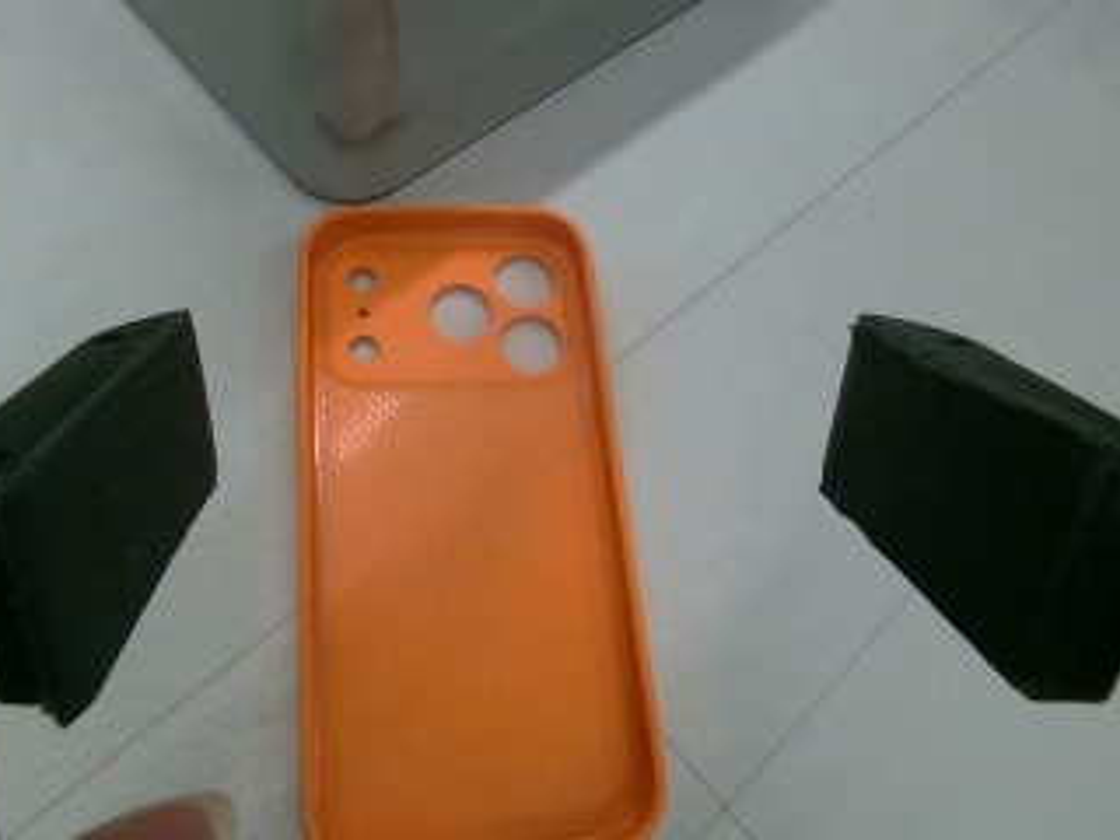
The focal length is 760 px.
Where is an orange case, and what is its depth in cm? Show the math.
Location: (481, 726)
Edge pixels: (303, 525), (628, 521)
Size in the image = √((628 − 303)² + (525 − 521)²) = 325 px
Physical size ≈ 7.6 cm
Depth = focal length × physical size / size in the image = 760 × 7.6 / 325 = 17.8 cm
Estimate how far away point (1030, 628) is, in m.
0.07
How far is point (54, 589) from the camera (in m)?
0.07
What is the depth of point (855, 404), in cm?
9.3
